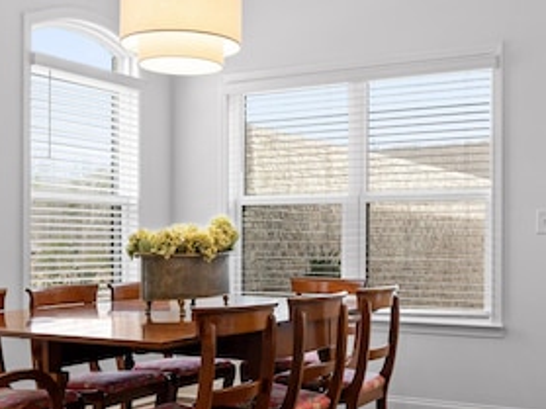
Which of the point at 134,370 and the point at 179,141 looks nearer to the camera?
the point at 134,370

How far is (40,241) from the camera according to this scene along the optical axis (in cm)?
493

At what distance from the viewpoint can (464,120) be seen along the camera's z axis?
487 cm

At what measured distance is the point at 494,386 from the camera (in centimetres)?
459

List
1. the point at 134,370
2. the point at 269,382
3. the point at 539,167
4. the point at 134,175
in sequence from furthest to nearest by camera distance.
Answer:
the point at 134,175, the point at 539,167, the point at 134,370, the point at 269,382

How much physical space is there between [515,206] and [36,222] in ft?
9.38

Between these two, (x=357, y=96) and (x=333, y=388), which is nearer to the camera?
(x=333, y=388)

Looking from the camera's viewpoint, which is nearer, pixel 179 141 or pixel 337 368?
pixel 337 368

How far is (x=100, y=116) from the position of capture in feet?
17.8

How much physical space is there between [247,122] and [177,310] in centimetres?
254

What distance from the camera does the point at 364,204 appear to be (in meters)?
5.24

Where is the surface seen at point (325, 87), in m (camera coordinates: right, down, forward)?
(0.36, -0.78, 5.39)

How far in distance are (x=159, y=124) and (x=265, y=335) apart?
3.34m

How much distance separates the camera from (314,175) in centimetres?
545

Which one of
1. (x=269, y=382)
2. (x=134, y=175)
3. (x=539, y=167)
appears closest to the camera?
(x=269, y=382)

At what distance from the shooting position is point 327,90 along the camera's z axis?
5.39 meters

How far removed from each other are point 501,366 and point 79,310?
246 cm

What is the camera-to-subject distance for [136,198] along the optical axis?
5617mm

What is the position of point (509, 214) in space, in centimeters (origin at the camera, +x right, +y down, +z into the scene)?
(139, 6, 463)

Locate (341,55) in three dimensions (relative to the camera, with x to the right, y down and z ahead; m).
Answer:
(0.45, -0.96, 5.26)

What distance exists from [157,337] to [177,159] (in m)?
3.49

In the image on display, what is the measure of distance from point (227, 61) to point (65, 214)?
5.16 feet

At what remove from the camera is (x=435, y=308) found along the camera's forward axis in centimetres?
491
